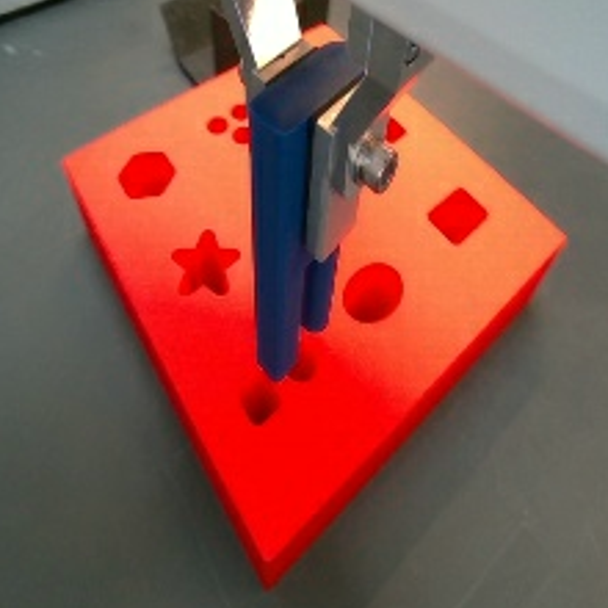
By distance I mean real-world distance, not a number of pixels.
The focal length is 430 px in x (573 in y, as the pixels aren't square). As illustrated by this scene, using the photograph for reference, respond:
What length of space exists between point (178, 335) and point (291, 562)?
0.102 metres

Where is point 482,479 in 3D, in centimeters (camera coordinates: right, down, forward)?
(10.0, 7.4, 25.1)

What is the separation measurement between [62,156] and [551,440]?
386 mm

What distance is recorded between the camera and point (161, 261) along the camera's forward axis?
24.0 cm

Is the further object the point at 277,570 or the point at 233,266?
the point at 233,266

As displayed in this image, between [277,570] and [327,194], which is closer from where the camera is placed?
[327,194]

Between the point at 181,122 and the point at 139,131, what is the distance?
2.8 centimetres

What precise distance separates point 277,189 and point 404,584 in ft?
0.573

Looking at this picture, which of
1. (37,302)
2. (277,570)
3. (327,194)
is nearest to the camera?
(327,194)

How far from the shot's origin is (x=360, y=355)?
223 millimetres

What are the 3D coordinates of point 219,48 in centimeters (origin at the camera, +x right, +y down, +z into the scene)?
(-6.8, -15.4, 34.0)

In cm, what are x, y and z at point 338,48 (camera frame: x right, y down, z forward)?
(1.1, -6.0, 13.4)

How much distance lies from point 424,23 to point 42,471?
252 millimetres

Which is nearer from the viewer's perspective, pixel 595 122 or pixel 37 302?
pixel 595 122

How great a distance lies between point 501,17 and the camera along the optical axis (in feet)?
0.210

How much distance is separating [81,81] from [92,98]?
0.025 meters

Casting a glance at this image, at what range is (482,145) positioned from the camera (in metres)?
0.387

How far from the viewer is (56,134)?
35.4 cm

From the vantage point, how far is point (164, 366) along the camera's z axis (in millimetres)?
212

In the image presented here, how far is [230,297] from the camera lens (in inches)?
9.14

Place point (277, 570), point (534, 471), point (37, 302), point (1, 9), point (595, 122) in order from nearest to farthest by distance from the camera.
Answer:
point (595, 122)
point (277, 570)
point (534, 471)
point (37, 302)
point (1, 9)

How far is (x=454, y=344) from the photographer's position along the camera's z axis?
0.231m

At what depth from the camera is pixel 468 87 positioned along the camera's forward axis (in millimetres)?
425
